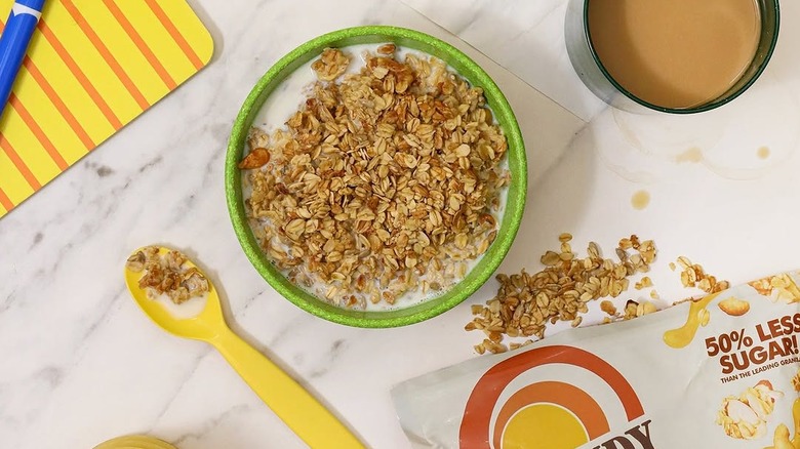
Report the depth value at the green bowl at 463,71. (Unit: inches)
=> 18.8 inches
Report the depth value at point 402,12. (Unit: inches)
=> 19.9 inches
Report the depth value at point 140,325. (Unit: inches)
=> 19.8 inches
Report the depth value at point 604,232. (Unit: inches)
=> 20.1 inches
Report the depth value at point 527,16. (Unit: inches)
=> 20.0 inches
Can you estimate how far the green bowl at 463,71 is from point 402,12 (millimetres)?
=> 53 millimetres
